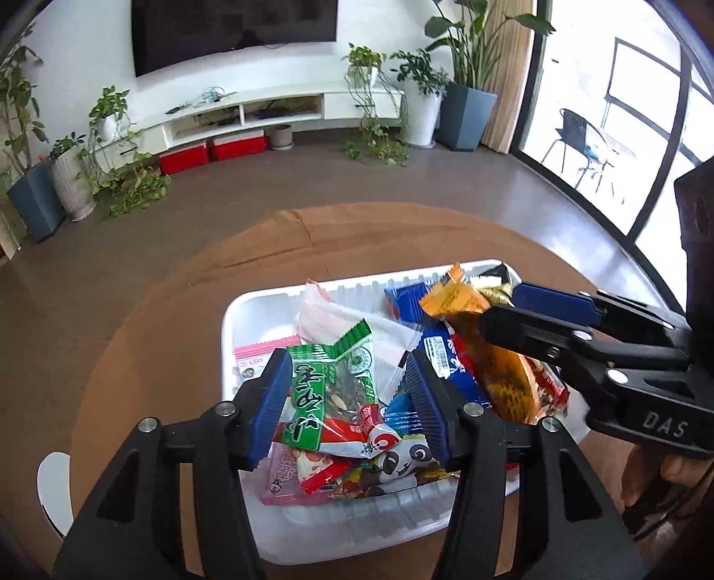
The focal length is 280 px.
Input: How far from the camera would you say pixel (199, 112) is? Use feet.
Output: ~4 feet.
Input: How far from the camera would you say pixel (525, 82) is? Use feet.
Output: ~5 feet.
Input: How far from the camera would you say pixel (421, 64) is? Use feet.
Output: ~5 feet.
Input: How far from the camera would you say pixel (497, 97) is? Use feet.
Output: ~6 feet.
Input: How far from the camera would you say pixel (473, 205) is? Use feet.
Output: ~5 feet.
